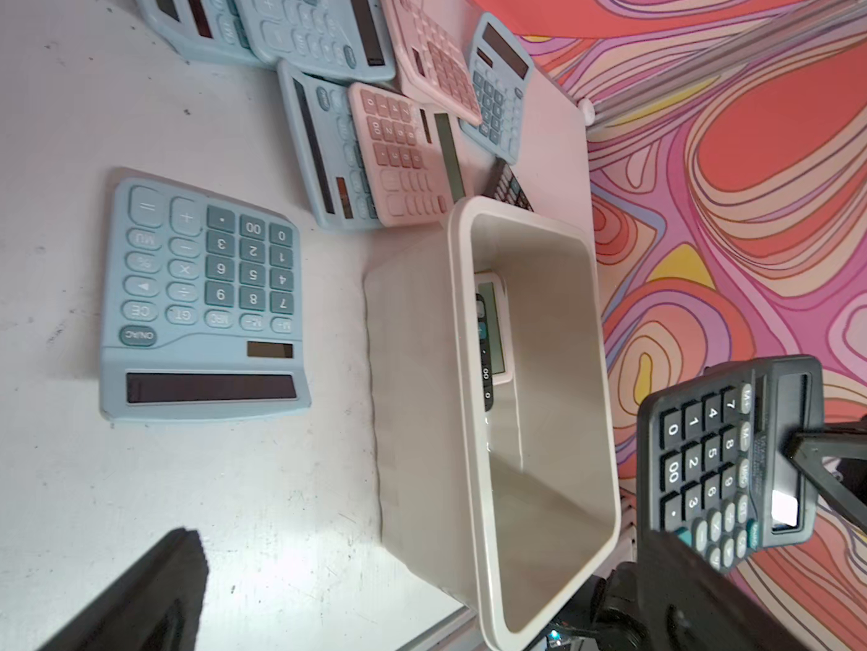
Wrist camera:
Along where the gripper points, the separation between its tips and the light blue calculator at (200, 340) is 0.167m.
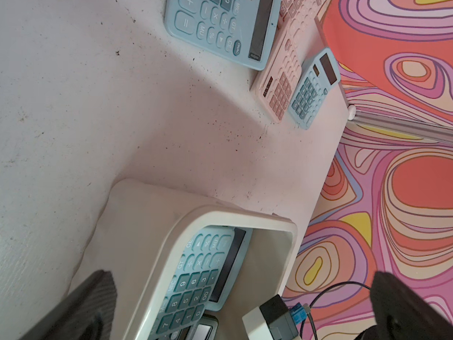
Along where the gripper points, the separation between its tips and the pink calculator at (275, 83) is 0.355m.
